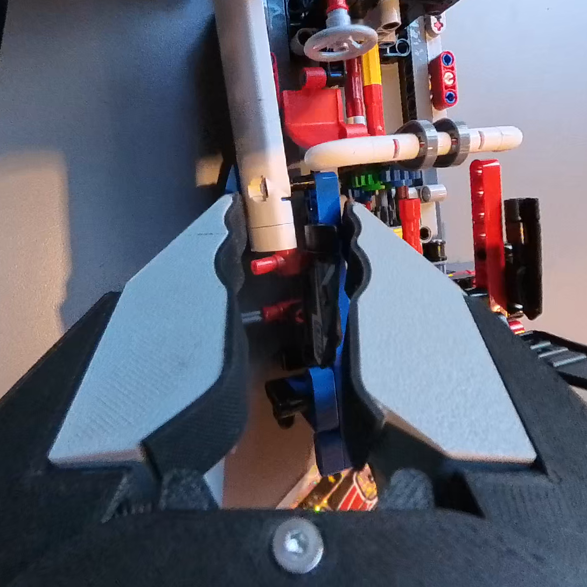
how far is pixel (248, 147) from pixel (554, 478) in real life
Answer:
~11.5 cm.
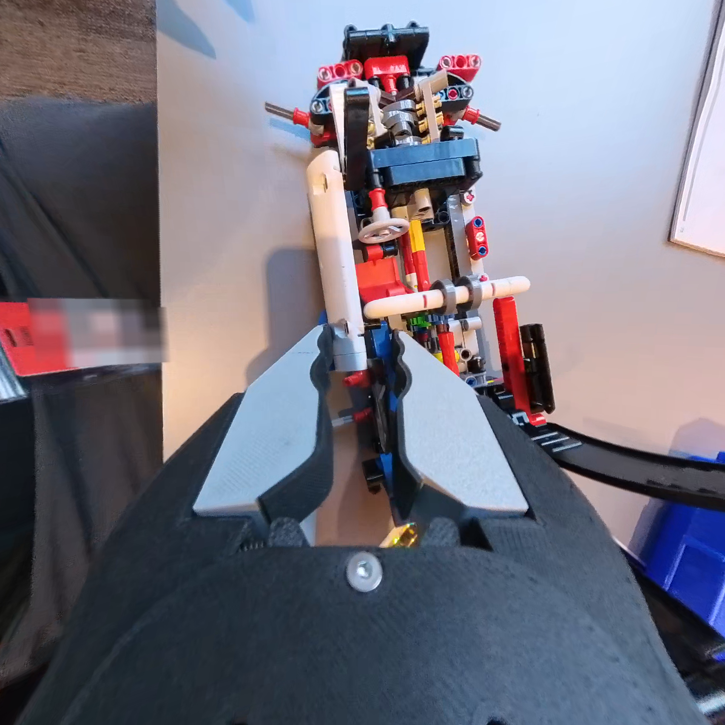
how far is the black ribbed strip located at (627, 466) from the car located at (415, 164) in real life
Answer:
~15.0 cm.
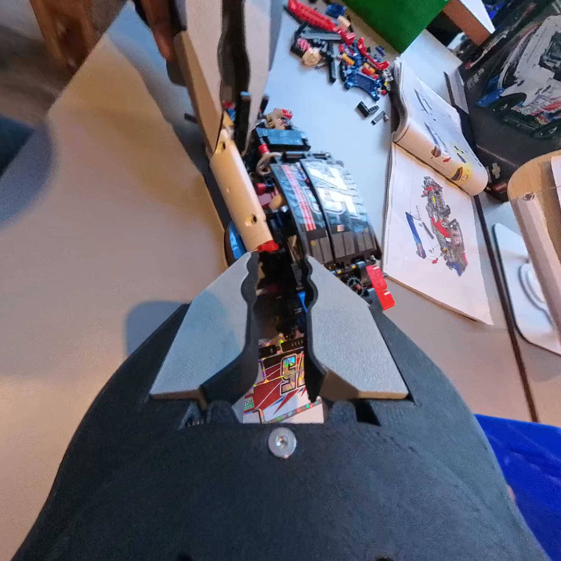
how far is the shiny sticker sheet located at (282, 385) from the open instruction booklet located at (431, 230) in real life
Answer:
~31.3 cm.
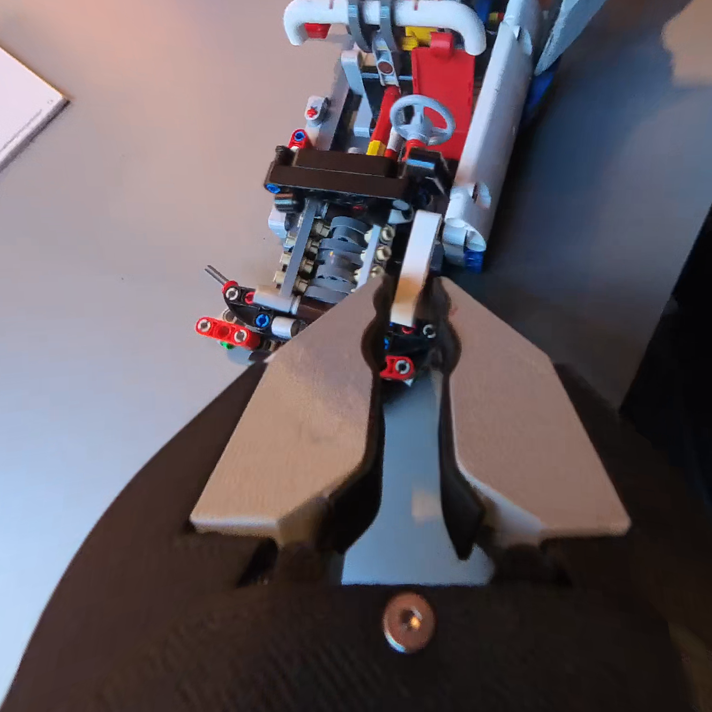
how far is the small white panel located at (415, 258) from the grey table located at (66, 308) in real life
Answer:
~18.4 cm.
